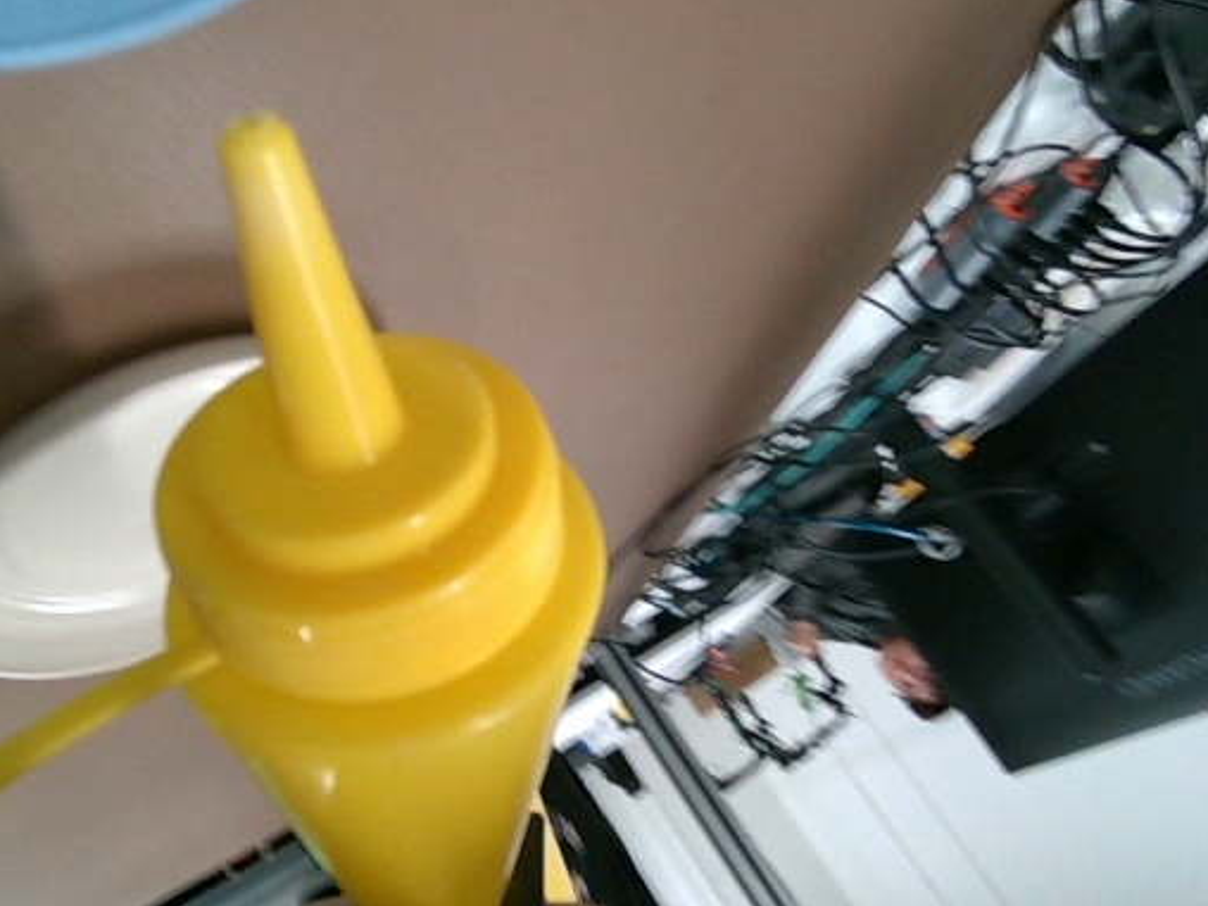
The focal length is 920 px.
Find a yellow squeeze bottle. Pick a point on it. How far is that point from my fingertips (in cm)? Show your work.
Where the fingertips would meet: at (475, 866), depth ≈ 16.4 cm
Yellow squeeze bottle: at (379, 529), depth ≈ 7.5 cm
Ahead = object depth - fingertip depth = 7.5 - 16.4 = -8.9 cm
Right of the fingertips ≈ -0.2 cm
Down from the fingertips ≈ -6.0 cm
Total distance = sqrt(ahead^2 + right^2 + down^2) = sqrt((-8.9)^2 + (-0.2)^2 + (-6.0)^2) = 10.7 cm
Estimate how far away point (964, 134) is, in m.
0.499
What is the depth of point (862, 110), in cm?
41.5
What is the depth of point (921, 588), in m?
0.859
